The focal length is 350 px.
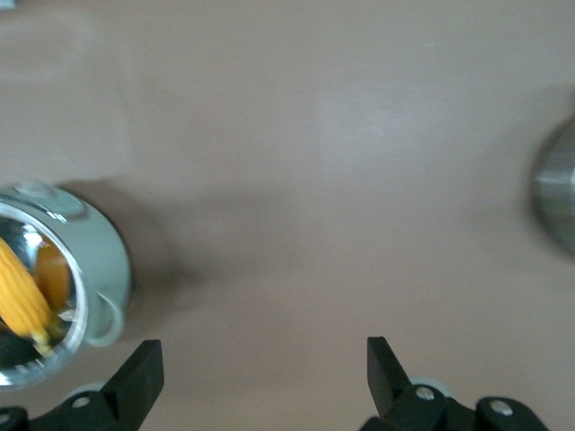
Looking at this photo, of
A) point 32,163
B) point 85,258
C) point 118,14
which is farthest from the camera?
point 32,163

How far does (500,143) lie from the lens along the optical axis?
512 mm

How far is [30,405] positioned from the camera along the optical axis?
58.0 centimetres

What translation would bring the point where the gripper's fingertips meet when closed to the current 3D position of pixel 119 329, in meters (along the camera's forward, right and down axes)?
(0.281, -0.209, 0.086)

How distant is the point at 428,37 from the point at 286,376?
56.4 centimetres

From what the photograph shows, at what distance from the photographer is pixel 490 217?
531 mm

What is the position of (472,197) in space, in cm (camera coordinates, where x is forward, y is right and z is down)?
(52.5, 27.7, -3.0)

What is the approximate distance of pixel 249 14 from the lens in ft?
1.58

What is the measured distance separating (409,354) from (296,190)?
328 millimetres

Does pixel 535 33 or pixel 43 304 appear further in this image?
pixel 535 33

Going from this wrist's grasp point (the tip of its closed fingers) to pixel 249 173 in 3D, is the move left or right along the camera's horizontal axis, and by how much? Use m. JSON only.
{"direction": "left", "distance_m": 0.049}

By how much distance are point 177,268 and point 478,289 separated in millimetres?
478

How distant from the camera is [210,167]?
51.7cm

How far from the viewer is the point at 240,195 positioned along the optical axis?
525 millimetres

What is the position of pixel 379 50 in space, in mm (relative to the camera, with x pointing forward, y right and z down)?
(490, 127, -236)

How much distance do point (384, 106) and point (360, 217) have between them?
0.547 ft

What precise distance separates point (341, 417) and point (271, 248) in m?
0.32

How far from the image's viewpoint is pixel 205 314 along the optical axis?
0.56 meters

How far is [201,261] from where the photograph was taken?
54.2cm

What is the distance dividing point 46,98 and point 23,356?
0.36 meters

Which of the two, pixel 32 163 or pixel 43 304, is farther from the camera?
pixel 32 163

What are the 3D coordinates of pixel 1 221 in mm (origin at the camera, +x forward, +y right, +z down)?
(435, -364, 6)

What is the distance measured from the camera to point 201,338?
1.849 feet

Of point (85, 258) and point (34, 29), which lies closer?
point (85, 258)

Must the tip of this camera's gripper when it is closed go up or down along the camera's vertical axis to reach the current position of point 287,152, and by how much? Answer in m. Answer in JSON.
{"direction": "up", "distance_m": 0.155}

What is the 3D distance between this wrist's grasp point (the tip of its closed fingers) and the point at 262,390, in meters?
0.48

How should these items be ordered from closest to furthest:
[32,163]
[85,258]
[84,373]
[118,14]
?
1. [85,258]
2. [118,14]
3. [32,163]
4. [84,373]
